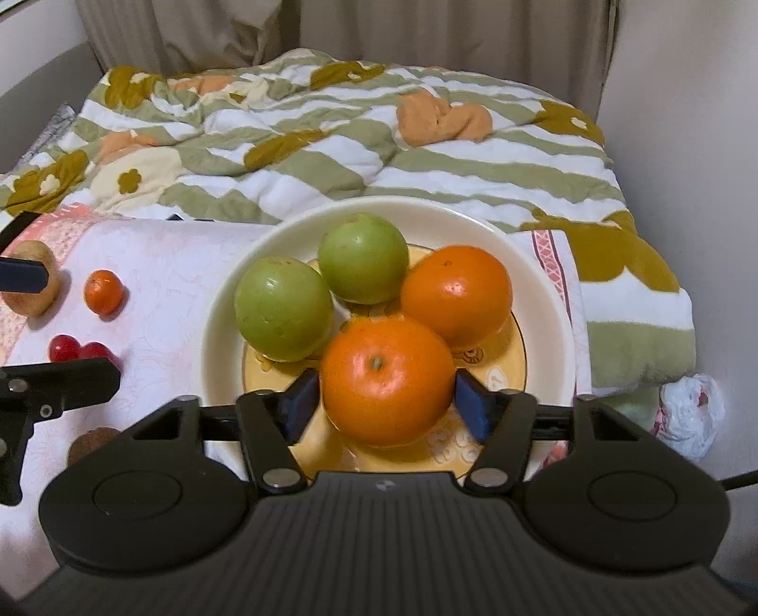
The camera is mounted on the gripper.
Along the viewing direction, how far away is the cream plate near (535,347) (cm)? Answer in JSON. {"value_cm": 18.6}
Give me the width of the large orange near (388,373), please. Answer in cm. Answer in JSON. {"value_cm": 5.0}
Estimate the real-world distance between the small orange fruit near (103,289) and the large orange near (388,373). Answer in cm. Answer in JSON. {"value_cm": 23.4}
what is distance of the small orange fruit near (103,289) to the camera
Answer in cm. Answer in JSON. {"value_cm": 20.8}
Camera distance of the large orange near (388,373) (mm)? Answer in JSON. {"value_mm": 120}
